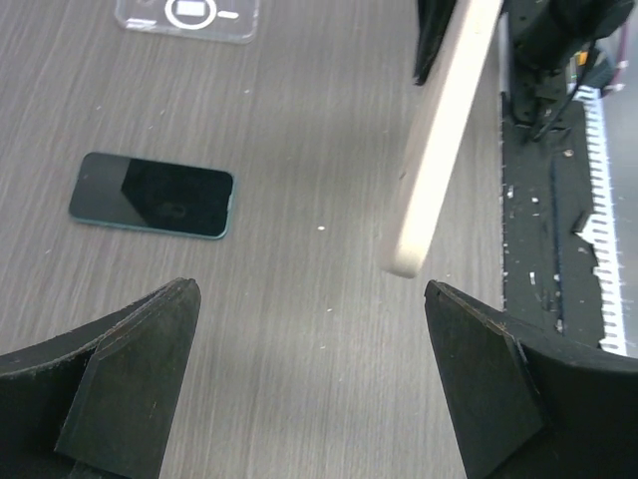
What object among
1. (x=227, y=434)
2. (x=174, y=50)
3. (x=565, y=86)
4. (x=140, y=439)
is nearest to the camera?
(x=140, y=439)

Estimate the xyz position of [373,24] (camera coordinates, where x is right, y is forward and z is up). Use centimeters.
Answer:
(6.4, 46.7, 26.1)

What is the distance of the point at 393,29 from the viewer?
468 mm

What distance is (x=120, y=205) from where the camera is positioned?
0.365 meters

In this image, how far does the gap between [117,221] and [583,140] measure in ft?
1.681

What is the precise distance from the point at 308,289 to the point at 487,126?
10.98 inches

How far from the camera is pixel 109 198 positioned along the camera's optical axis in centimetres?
36.6

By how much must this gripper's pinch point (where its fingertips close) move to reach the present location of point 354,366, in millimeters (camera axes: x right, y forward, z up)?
(35, 205, -95)

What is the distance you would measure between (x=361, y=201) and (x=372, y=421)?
0.681ft

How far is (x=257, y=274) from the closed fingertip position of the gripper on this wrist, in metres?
0.226

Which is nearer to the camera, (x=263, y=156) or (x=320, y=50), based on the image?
(x=263, y=156)

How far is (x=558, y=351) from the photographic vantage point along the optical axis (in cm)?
7.9

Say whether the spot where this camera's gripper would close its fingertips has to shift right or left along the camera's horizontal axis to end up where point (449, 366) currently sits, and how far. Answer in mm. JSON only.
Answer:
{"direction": "right", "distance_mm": 44}

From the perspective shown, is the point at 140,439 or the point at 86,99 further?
the point at 86,99

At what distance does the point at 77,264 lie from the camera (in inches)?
13.87

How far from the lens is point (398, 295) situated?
0.377 metres

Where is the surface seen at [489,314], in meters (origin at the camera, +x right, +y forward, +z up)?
(0.046, 0.105, -0.020)

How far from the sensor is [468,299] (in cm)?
11.9

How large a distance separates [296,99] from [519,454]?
15.87 inches

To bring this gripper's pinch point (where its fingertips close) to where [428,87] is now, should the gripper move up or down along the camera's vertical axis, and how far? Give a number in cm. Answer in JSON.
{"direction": "up", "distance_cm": 9.0}

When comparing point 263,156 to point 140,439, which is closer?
point 140,439

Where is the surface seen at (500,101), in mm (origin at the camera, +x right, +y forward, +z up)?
(212, 456, 164)

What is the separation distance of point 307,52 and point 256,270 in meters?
0.259

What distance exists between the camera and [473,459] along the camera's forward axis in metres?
0.106

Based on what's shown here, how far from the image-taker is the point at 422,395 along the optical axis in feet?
1.159

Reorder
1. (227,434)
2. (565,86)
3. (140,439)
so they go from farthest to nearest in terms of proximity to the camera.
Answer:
1. (565,86)
2. (227,434)
3. (140,439)

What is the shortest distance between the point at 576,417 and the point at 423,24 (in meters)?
0.187
